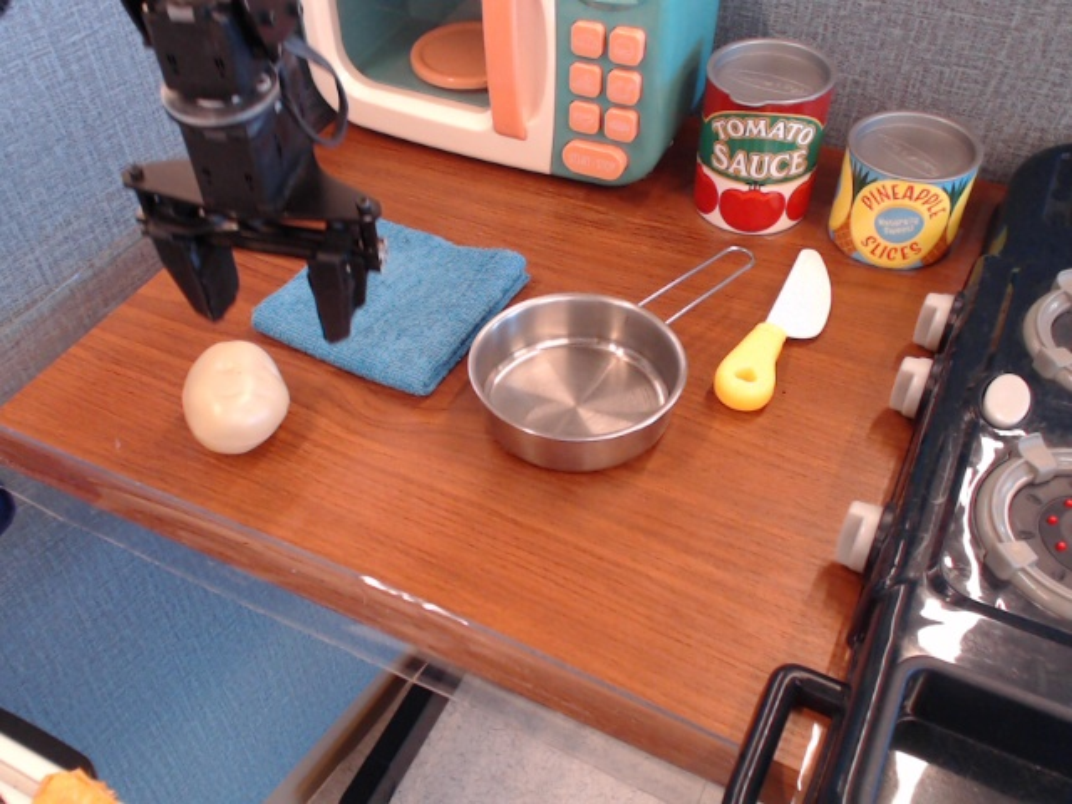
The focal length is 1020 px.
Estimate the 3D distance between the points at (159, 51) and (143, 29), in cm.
1.1
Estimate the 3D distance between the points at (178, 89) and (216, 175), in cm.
3.5
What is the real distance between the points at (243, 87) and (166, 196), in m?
0.07
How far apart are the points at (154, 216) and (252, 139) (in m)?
0.07
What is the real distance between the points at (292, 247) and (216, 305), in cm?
5.7
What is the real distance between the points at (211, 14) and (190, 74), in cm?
2.6
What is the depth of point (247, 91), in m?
0.34
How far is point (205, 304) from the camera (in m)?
0.42
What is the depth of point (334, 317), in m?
0.41
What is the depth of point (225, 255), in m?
0.43
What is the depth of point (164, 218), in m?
0.40
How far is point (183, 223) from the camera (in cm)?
40.0
